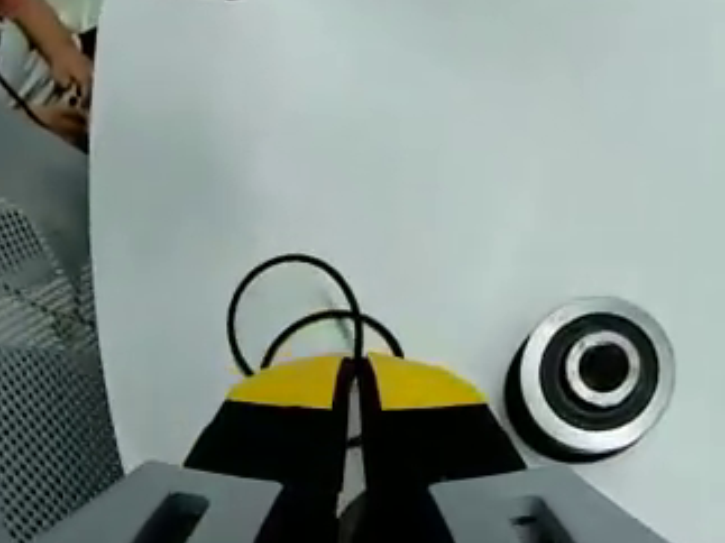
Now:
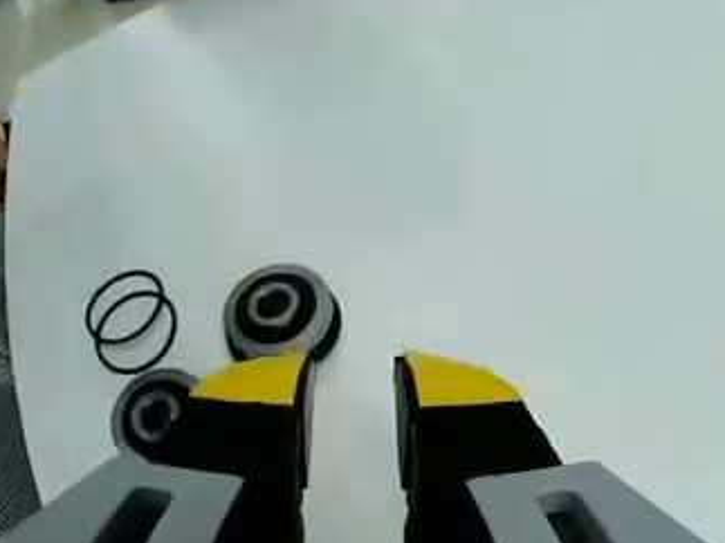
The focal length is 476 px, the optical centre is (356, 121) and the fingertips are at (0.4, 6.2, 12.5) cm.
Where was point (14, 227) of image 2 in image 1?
[99, 169]
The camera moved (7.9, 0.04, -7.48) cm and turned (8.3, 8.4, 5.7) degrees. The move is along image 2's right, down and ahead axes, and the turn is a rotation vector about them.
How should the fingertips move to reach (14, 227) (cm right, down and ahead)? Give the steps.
In image 1: (99, 169)
Lens distortion: too large to triangulate
Estimated depth ~ 24.7 cm
Right of the camera ~ -22.3 cm
Down from the camera ~ 7.0 cm
Offset = (right, down, depth) - fingertips = (-22.3, 7.0, 24.7) - (0.4, 6.2, 12.5) = (-22.7, 0.8, 12.2) cm
Between the fingers? no
